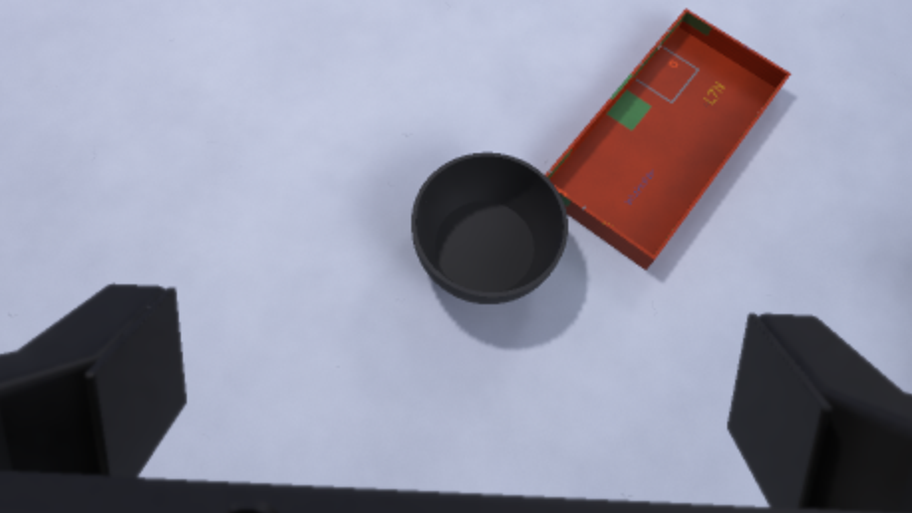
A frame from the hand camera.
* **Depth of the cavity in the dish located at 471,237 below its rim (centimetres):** 3.3 cm
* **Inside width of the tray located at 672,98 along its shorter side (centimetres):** 7.0 cm
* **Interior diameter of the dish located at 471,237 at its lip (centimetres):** 7.4 cm
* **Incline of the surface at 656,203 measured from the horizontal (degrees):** 0°
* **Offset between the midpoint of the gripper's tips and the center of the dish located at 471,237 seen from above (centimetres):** 12.7 cm
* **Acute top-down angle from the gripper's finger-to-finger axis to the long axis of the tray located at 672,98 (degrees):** 54°
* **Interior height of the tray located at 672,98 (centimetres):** 1.5 cm
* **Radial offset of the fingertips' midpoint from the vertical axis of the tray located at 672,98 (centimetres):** 23.5 cm
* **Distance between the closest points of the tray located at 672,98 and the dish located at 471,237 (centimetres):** 0.8 cm
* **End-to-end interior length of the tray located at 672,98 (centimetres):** 14.8 cm
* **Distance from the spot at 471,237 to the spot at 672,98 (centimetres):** 15.3 cm
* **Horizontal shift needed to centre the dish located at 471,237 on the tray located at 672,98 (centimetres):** 12.7 cm
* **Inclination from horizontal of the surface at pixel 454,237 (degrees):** 0°
